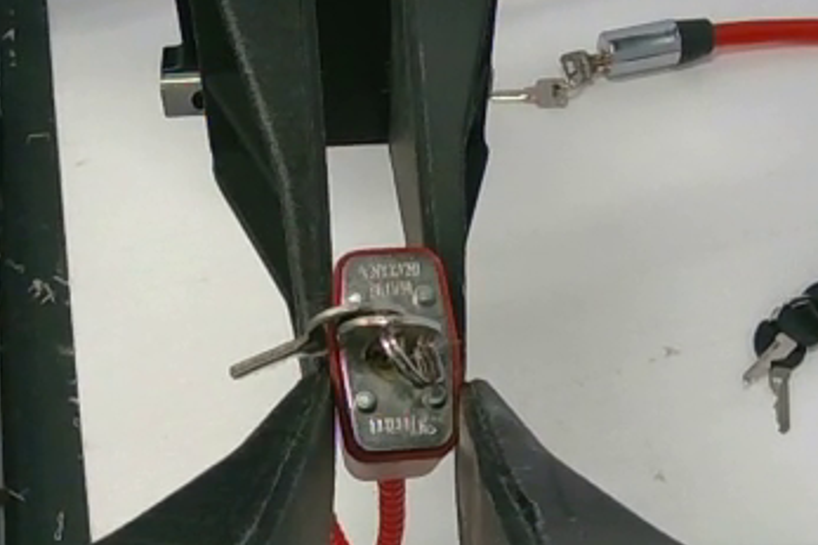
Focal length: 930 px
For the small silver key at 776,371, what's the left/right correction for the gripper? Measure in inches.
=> right by 6.6in
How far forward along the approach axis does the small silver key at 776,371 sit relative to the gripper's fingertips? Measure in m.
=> 0.151m
